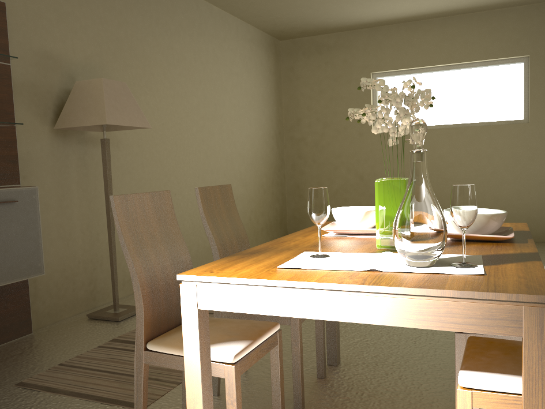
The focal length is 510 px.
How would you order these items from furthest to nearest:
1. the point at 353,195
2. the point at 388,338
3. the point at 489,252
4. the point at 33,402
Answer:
the point at 353,195, the point at 388,338, the point at 33,402, the point at 489,252

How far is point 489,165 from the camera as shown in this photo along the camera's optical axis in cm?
670

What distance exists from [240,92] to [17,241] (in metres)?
4.00

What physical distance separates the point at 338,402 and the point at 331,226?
818 mm

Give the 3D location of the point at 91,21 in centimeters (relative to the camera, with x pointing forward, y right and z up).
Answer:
(422, -147, 150)

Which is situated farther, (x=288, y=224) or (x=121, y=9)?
(x=288, y=224)

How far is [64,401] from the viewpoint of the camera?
98.5 inches

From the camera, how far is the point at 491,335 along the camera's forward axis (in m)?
1.91

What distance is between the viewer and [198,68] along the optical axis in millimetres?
5675

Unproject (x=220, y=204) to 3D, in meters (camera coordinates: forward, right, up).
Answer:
(2.59, -0.26, 0.00)

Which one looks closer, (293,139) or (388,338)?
(388,338)

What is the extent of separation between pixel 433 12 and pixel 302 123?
7.69 ft

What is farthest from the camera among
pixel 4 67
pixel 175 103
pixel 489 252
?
pixel 175 103

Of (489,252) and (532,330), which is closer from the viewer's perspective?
(532,330)

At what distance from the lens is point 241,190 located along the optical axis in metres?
6.57

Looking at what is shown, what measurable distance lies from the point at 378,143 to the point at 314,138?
0.97 m

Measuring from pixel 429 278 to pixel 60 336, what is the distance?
2966mm

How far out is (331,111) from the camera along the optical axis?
752 centimetres

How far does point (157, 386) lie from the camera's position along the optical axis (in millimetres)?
2618

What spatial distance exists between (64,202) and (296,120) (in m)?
4.47

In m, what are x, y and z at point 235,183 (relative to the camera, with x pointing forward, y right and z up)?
(6.43, -0.46, 0.27)

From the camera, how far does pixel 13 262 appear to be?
10.1 feet

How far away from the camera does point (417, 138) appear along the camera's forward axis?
1.45 metres
